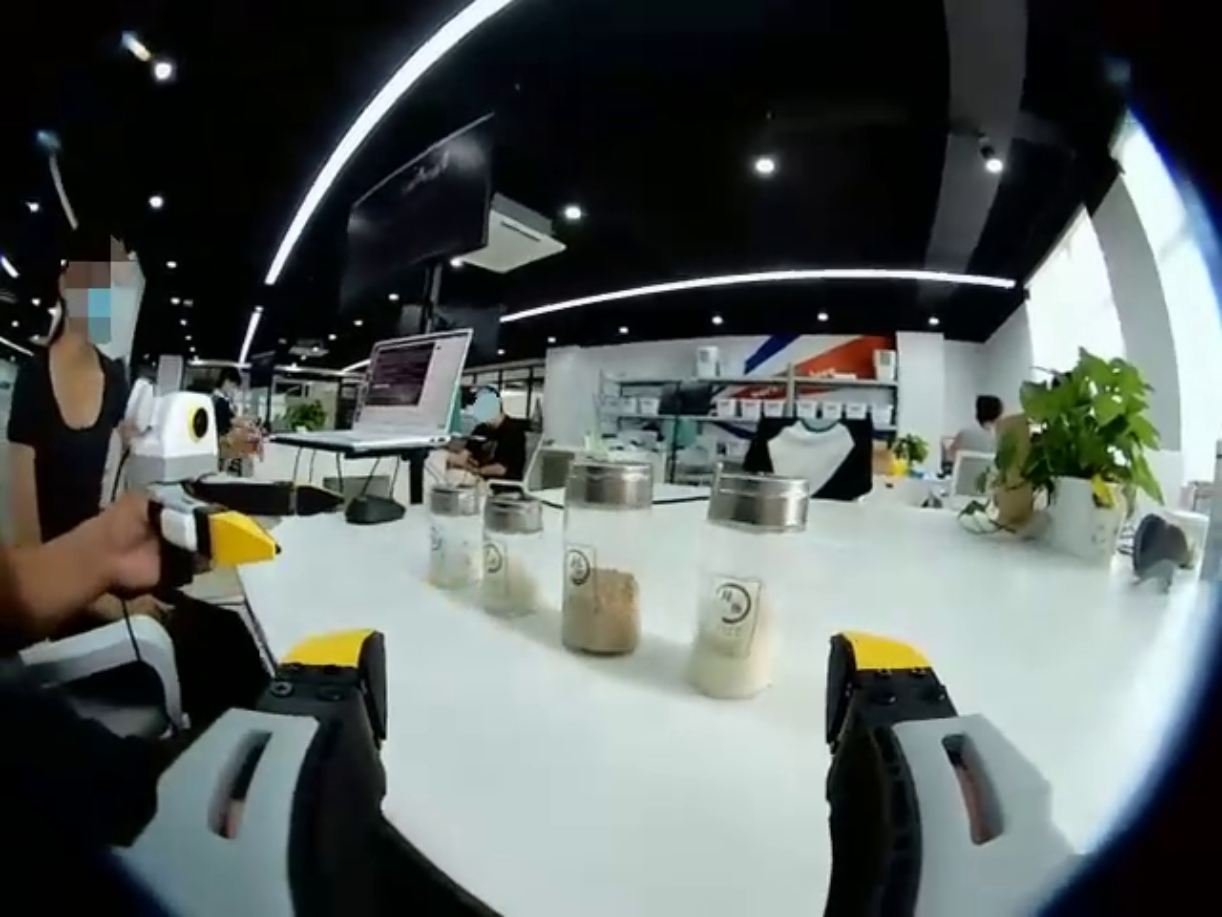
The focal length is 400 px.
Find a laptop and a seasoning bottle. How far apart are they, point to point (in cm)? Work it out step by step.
Laptop: pixel (405, 402), depth: about 83.2 cm
Seasoning bottle: pixel (516, 558), depth: about 27.6 cm
Offset in the image plane: about 44.2 cm
Depth offset = 83.2 - 27.6 = 55.6 cm
Total distance = sqrt(offset in the image plane^2 + depth offset^2) = sqrt(44.2^2 + 55.6^2) = 71.0 cm
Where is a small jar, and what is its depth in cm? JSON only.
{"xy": [757, 511], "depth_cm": 17.8}
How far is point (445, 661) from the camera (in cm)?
20.6
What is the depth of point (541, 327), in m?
5.648
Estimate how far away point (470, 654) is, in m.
0.220
